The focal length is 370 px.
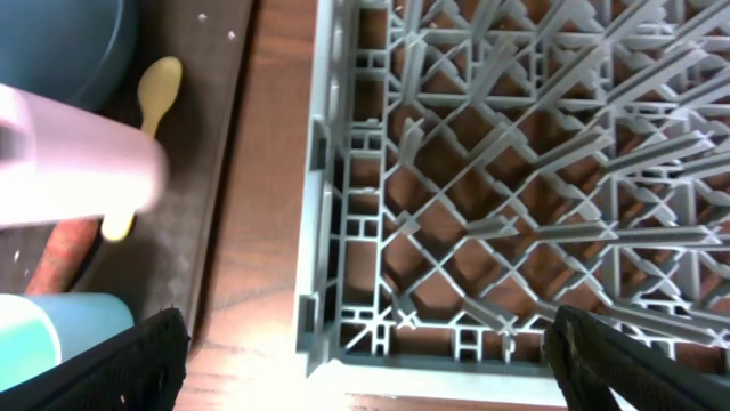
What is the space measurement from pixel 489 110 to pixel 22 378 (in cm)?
38.0

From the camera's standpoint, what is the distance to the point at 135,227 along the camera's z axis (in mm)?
300

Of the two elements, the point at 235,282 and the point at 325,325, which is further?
the point at 235,282

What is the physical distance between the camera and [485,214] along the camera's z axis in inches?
11.42

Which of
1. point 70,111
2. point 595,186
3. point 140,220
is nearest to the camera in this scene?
point 70,111

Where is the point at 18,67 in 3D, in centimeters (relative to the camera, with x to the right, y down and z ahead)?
(-29.8, -11.8, 32.0)

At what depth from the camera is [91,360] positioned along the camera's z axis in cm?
6.7

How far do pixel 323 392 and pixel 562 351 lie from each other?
9.13 inches

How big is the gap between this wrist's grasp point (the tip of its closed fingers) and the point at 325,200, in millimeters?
124

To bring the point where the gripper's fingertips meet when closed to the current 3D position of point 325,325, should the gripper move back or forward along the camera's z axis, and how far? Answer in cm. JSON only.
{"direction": "forward", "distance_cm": 16.1}

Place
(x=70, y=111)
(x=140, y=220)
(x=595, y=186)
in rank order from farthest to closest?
1. (x=140, y=220)
2. (x=595, y=186)
3. (x=70, y=111)

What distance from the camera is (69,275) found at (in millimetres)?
283

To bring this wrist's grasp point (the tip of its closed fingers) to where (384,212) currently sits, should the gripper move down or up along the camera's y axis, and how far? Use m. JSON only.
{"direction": "up", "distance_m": 0.028}

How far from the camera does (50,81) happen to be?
0.32 m

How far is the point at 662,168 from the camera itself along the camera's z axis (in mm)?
273

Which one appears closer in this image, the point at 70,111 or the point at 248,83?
the point at 70,111

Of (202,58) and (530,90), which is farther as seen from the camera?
(202,58)

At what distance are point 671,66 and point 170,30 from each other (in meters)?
0.37

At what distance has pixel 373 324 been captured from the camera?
26.8 centimetres

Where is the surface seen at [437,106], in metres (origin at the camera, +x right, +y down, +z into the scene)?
(0.061, -0.078, 0.296)

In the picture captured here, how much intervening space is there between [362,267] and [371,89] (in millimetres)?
143

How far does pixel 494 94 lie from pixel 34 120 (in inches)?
11.68

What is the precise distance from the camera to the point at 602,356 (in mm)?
76

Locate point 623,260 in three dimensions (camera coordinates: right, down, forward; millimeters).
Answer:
(195, 42, 274)

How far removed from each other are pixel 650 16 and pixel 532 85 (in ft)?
0.36

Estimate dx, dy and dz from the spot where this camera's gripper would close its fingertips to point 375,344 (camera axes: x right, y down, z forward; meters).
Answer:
(0.011, 0.066, 0.172)

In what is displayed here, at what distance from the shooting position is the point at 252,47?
1.041ft
